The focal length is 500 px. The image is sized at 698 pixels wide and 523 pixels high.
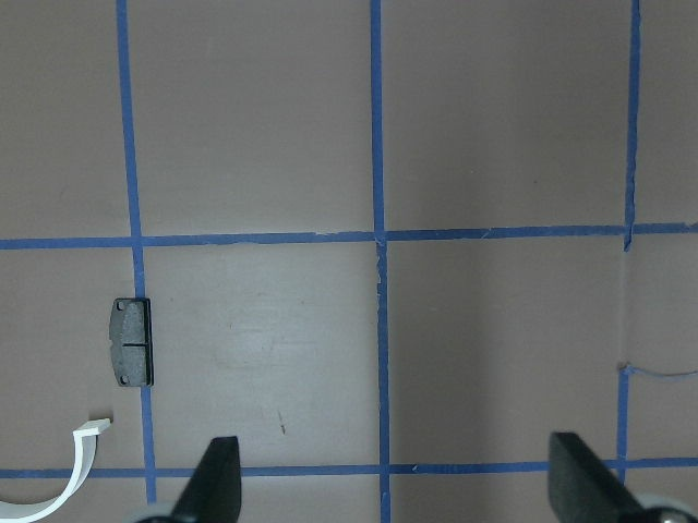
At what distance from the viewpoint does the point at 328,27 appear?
476 mm

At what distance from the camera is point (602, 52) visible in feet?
1.559

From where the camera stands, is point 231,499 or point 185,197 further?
point 185,197

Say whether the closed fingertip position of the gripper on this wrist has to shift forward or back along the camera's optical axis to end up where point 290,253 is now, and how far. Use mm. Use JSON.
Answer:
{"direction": "forward", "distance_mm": 336}

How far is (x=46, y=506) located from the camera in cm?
50.7

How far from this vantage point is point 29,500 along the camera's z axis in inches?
20.56

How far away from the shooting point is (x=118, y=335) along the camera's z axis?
1.635 feet

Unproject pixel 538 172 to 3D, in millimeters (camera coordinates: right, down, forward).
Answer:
(178, -85, 487)

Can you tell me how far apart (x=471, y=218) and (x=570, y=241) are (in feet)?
0.327

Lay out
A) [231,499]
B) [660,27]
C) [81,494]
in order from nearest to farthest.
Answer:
1. [231,499]
2. [660,27]
3. [81,494]

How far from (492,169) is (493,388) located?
218 millimetres

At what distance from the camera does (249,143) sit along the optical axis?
0.487m

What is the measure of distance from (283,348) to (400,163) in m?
0.216

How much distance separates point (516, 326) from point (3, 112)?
0.542 metres

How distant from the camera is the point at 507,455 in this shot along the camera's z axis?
513 mm

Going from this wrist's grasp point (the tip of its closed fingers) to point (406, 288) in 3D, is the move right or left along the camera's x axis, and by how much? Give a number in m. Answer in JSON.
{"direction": "right", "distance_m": 0.040}

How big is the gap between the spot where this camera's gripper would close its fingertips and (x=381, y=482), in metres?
0.395

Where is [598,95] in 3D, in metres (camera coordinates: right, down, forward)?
(0.233, -0.157, 0.479)

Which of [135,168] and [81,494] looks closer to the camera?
[135,168]

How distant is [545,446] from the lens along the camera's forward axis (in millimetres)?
511

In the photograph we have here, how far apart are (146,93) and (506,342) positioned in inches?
16.80

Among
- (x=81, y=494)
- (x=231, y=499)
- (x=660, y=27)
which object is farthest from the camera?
(x=81, y=494)

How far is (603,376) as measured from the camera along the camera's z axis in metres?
0.505

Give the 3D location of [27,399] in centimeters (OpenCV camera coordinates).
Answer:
(-33.2, 14.2, 51.2)

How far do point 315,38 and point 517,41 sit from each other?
0.190 meters

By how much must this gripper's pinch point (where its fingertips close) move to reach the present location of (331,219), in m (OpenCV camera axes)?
(-0.034, -0.099, 0.332)
